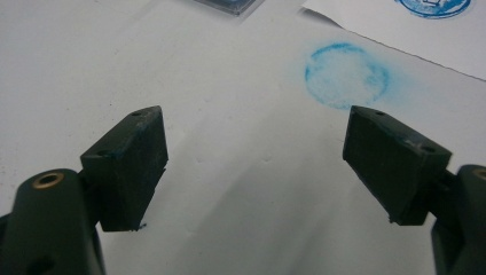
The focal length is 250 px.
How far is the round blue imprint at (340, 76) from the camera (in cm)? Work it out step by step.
Physical size ≈ 4.5 cm
Opposite edges: (305, 76), (387, 76)
Size in pixels = 387 - 305 = 82 px
Distance = focal length × physical size / size in pixels = 250 × 4.5 / 82 = 13.7 cm
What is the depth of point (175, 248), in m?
0.12
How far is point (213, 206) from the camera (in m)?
0.12
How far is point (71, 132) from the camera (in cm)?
16.3
